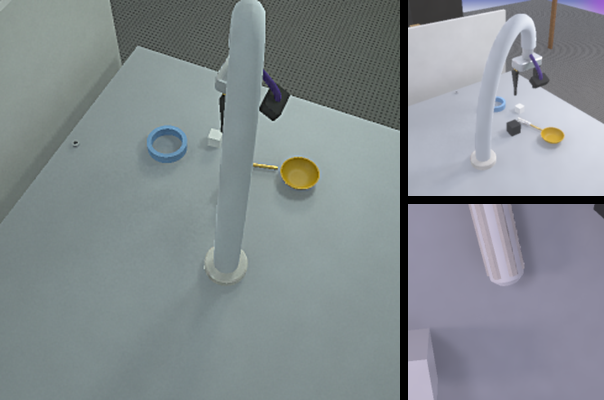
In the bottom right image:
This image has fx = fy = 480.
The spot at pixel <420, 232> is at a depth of twenty-one centimetres.
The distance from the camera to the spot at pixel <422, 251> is twenty-two centimetres.
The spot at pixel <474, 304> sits twenty-three centimetres from the camera.
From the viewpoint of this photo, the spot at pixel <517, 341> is twenty-four centimetres away.
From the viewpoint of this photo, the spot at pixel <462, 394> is twenty-five centimetres away.
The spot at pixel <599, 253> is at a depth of twenty-three centimetres.
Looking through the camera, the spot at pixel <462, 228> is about twenty-one centimetres away.
